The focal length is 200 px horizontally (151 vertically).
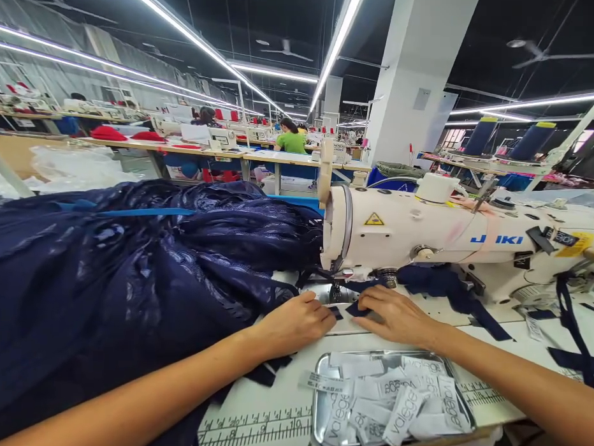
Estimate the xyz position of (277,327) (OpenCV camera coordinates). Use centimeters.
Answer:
(-2.1, 15.9, 24.3)

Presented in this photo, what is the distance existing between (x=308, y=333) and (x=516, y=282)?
12.39 inches

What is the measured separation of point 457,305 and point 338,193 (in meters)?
0.347

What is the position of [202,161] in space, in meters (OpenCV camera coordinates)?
(-0.797, -0.723, 2.068)

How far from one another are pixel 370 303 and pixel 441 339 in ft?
0.332

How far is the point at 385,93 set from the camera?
2.064 metres

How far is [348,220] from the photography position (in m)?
0.192

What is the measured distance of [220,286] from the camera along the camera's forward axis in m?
0.288

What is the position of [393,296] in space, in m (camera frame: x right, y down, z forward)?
(0.136, 0.141, 0.264)

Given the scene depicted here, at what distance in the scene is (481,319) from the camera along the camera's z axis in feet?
0.887

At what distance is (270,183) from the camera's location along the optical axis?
2.716 metres

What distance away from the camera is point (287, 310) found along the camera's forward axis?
0.256 metres

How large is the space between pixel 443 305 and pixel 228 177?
3.288m

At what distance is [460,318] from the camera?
0.278 m

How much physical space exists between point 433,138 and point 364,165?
137.7cm

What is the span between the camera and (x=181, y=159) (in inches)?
81.95

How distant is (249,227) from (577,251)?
1.538ft

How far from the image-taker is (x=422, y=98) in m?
1.963
